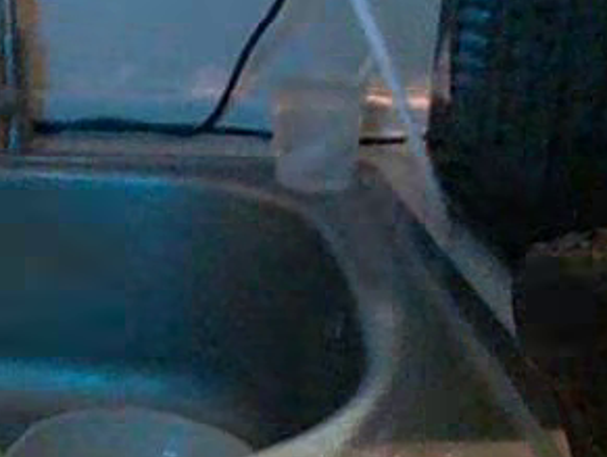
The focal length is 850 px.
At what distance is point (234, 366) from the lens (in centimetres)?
58.3

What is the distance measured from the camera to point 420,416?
31.7cm

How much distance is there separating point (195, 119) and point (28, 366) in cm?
23.0

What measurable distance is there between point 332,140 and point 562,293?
1.532ft

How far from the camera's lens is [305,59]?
26.01 inches

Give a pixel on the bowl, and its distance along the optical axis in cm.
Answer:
(122, 439), 51.9 cm

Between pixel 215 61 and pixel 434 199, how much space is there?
0.717 feet

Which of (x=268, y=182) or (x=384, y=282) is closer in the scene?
(x=384, y=282)

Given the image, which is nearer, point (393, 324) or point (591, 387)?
point (591, 387)

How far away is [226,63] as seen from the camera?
0.655 metres

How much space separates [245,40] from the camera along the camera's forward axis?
0.649 metres

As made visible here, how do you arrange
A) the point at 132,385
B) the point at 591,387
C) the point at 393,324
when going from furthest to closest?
the point at 132,385 > the point at 393,324 > the point at 591,387

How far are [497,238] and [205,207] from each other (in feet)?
0.679

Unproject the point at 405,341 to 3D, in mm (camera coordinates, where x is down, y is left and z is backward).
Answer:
(48, -43, -375)

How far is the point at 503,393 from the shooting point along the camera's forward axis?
0.334 m

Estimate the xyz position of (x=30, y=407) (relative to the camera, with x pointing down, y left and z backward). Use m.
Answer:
(0.126, 0.193, -0.576)

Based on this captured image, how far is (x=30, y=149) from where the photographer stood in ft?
2.005

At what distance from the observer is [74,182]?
1.883 ft
